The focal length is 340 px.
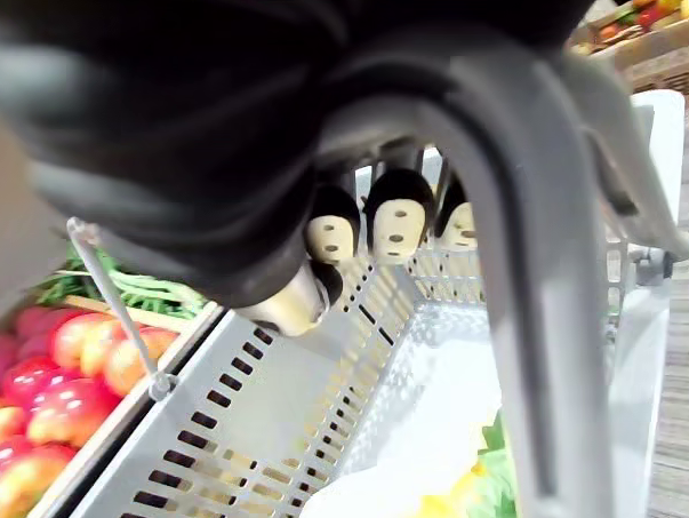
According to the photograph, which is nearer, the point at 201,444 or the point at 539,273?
the point at 539,273

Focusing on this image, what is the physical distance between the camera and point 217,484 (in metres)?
0.238

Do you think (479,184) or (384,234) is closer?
(479,184)

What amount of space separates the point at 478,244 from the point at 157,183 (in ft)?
0.165

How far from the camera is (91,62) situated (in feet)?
0.132

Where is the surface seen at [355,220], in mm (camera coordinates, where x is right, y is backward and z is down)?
(3, -96, -11)

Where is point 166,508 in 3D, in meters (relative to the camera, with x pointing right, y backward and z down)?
(-0.114, -0.210, 0.159)

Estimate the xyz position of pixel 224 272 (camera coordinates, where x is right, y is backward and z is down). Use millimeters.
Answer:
(-26, -73, 3)

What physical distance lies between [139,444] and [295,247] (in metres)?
0.199

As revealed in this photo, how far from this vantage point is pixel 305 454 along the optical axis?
0.306m

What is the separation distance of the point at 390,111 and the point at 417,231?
0.049 metres

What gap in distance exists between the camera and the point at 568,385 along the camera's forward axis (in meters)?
0.050

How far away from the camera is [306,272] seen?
0.314 feet

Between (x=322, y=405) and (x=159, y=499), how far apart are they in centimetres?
14.9

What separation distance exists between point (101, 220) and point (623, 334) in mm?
197

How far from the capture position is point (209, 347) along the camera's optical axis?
0.235 m

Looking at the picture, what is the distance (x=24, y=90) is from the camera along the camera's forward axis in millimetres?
41

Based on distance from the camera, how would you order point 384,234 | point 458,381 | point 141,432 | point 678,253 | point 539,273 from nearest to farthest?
point 539,273 < point 384,234 < point 678,253 < point 141,432 < point 458,381

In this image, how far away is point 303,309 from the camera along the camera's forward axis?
10.1 centimetres

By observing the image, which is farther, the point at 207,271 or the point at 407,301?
the point at 407,301

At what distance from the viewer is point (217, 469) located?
23.9 centimetres

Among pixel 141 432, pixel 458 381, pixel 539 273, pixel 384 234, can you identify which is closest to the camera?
pixel 539 273

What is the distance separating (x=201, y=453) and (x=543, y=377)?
0.817ft
